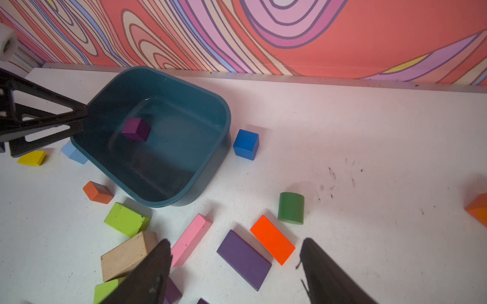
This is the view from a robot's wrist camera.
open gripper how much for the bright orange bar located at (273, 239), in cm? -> 2.5
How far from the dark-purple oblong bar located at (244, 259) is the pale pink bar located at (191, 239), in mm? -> 68
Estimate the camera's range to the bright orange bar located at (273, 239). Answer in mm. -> 207
